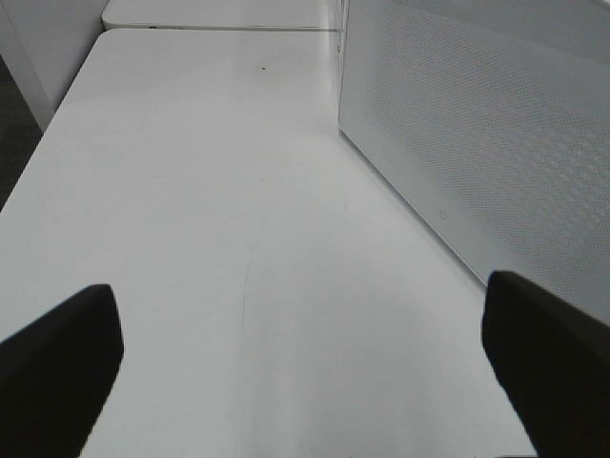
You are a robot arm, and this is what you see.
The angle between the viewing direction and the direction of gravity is 39 deg.
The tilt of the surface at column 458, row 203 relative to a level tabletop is 89 deg.
